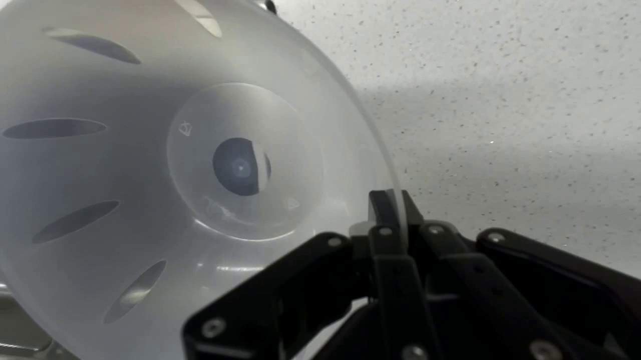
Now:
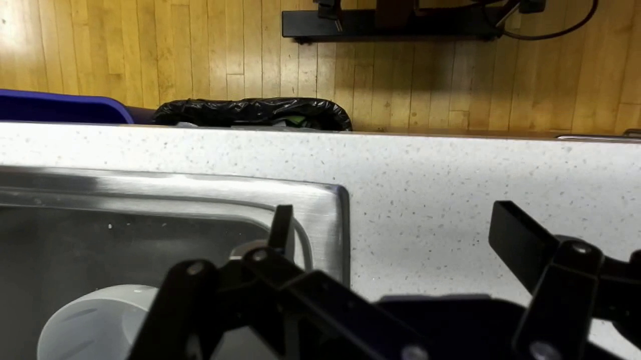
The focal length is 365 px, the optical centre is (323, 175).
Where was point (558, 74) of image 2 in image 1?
out of view
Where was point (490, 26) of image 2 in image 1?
out of view
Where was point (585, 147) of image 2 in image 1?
out of view
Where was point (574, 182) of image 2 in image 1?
out of view
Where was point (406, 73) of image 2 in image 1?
out of view
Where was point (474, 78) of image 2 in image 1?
out of view
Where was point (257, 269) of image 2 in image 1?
on the gripper
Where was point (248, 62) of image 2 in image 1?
out of view
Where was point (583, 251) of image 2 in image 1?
on the gripper
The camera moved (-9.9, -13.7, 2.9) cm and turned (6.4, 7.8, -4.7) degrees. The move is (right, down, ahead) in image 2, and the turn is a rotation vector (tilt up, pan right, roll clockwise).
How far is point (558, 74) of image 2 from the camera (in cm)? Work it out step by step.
Same point in image 1: out of view, so can't triangulate
Depth by eye ≈ 105.9 cm
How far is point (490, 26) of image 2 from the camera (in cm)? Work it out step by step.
Same point in image 1: out of view, so can't triangulate
Depth by eye ≈ 97.1 cm
